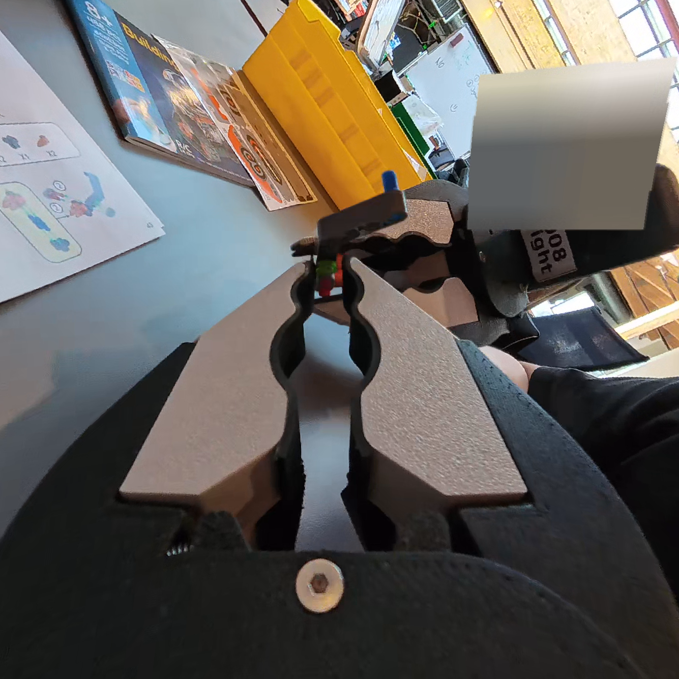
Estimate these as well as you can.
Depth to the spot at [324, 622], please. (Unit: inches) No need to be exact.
The spot at [324, 622] sits about 2in away.

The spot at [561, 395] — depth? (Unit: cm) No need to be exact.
The camera is 41cm from the spot at [561, 395].

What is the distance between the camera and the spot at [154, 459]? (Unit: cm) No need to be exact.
Maybe 7cm.

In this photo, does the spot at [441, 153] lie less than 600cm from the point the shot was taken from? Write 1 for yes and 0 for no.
1

